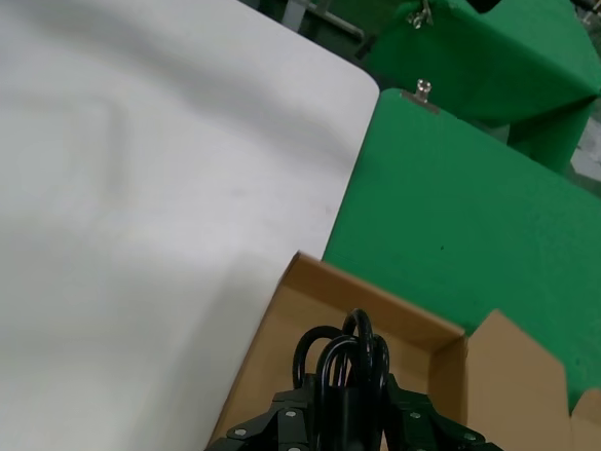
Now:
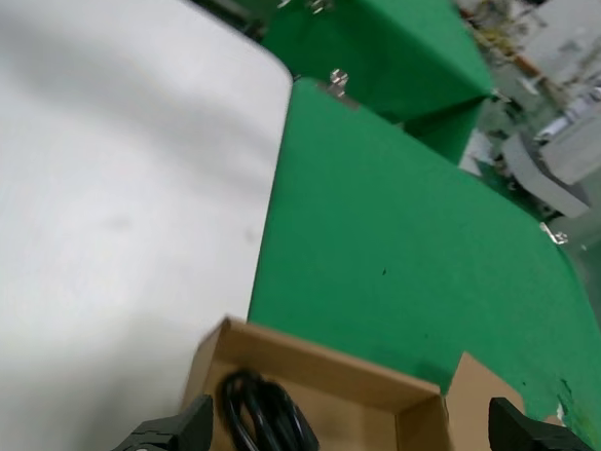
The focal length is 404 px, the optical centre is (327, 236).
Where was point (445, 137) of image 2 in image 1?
[550, 140]
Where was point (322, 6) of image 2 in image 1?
[421, 22]
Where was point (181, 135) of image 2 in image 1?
[284, 134]
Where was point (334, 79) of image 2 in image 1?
[420, 88]
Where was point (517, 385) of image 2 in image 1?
[567, 361]
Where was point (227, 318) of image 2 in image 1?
[298, 253]
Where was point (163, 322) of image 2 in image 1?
[260, 258]
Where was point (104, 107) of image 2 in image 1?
[233, 115]
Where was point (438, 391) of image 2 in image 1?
[462, 333]
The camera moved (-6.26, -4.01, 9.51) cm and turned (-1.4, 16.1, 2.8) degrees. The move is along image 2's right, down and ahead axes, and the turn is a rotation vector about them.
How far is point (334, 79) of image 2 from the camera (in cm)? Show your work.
Same point in image 1: (420, 88)
Lens distortion: small
Without the rotation = (420, 88) rotated by (1.4, -16.1, -2.8) degrees = (298, 78)
Parallax in x = 298 - 334 = -36 px
Pixels from centre = 298 - 327 = -29 px
Depth = (focal length * move right - pixels from centre * move ahead) / parallax = (404 * (-6.26) - (-29) * 9.51) / (-36) = (-2529.04 - (-275.79)) / (-36) = -2253.25 / (-36) = 62.6 cm
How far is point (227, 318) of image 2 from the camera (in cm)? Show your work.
Same point in image 1: (298, 253)
Lens distortion: small
Without the rotation = (298, 253) rotated by (1.4, -16.1, -2.8) degrees = (179, 248)
Parallax in y = 248 - 318 = -70 px
Pixels from centre = 248 - 236 = 12 px
Depth = (focal length * move down - pixels from centre * move ahead) / parallax = (404 * (-4.01) - 12 * 9.51) / (-70) = (-1620.04 - 114.12) / (-70) = -1734.16 / (-70) = 24.8 cm
